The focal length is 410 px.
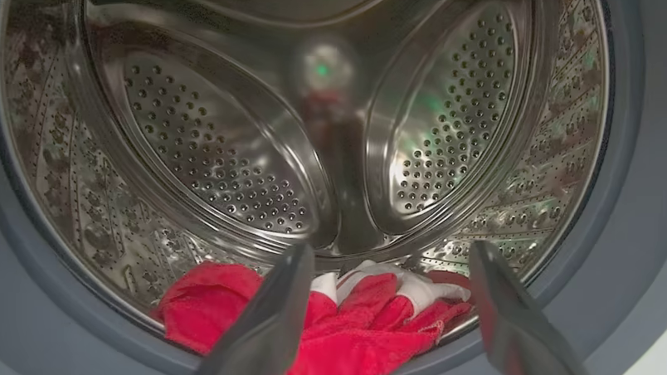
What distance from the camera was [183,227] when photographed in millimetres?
518

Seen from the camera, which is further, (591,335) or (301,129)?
(301,129)

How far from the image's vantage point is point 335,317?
25.6cm

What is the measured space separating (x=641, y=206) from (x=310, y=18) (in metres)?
0.38

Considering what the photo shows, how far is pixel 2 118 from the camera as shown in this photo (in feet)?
0.66

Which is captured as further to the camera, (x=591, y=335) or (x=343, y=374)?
(x=343, y=374)

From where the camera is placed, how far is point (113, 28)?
18.13 inches

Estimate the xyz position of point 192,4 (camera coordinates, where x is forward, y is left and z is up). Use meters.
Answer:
(0.452, 0.144, 0.189)

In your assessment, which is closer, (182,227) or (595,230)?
(595,230)

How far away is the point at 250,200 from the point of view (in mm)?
538

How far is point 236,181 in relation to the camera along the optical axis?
529mm

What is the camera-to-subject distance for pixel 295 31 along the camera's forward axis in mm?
457

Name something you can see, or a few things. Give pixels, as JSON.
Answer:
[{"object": "grey rubber ring", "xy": [654, 146]}]

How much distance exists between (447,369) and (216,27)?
40.8 centimetres

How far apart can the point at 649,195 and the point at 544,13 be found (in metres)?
0.33

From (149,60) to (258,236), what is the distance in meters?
0.24

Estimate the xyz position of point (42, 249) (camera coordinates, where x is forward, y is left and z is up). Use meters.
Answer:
(0.217, 0.144, -0.031)

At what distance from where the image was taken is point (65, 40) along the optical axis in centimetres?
43.0
